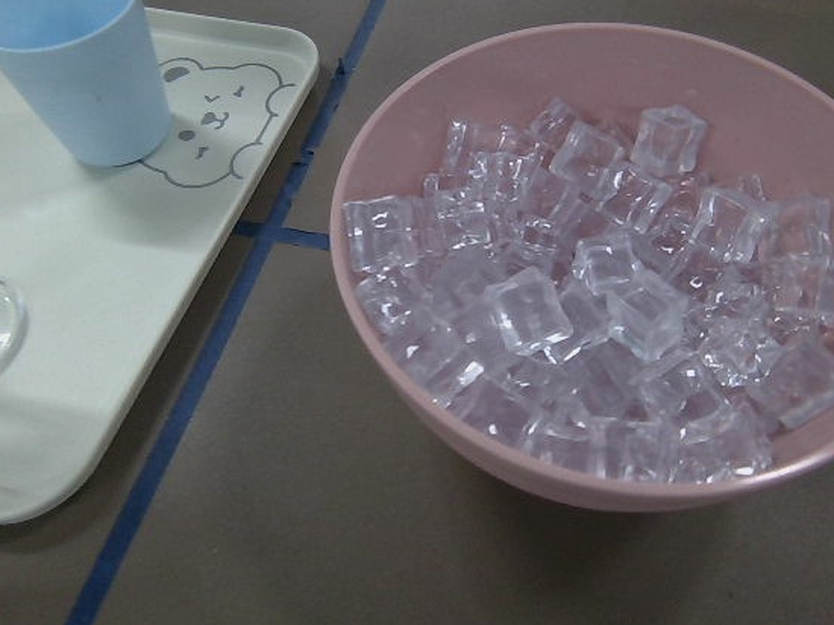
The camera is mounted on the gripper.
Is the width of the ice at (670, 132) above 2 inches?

no

